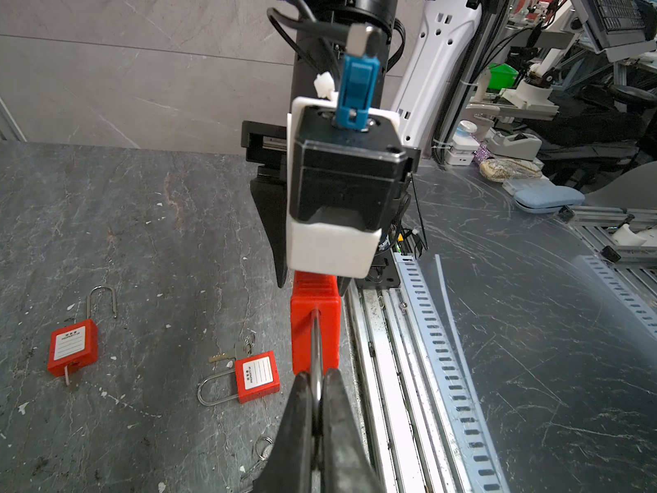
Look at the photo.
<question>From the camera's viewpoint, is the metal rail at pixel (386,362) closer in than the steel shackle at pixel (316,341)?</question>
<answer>No.</answer>
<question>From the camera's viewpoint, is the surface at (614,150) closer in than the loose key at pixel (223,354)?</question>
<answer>No.</answer>
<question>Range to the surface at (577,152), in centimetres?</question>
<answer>~116.2 centimetres.</answer>
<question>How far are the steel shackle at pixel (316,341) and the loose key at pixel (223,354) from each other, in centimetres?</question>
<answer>~28.6 centimetres.</answer>
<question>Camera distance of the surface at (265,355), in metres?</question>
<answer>~0.327 metres.</answer>
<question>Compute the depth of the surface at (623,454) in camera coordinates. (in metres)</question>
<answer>~0.330 metres.</answer>
